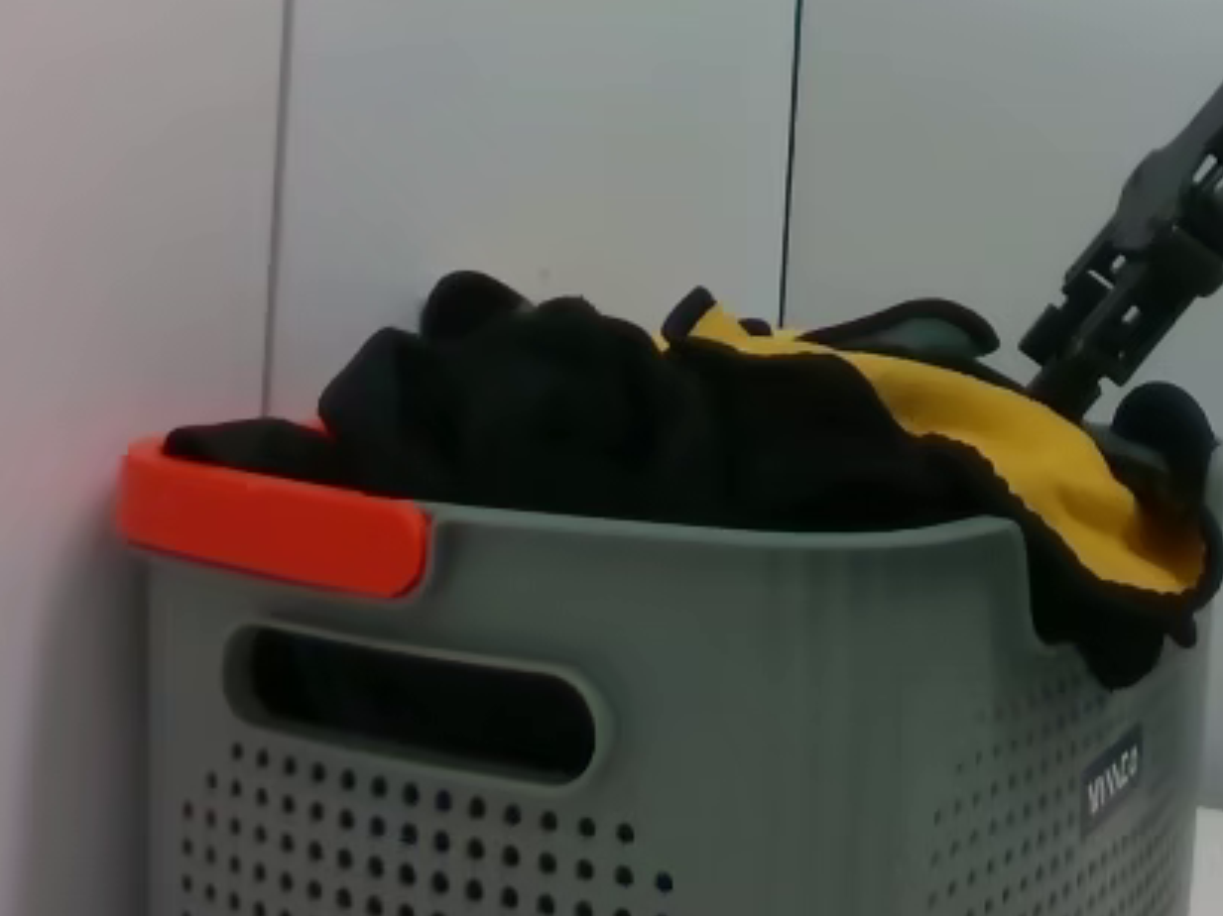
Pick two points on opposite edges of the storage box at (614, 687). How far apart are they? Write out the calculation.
Actual span ≈ 33.4 cm
Opposite edges: (147, 687), (1203, 687)
Span in the image = 1203 - 147 = 1056 px
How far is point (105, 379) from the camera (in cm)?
51.8
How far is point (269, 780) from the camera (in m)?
0.472
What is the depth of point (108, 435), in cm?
52.0
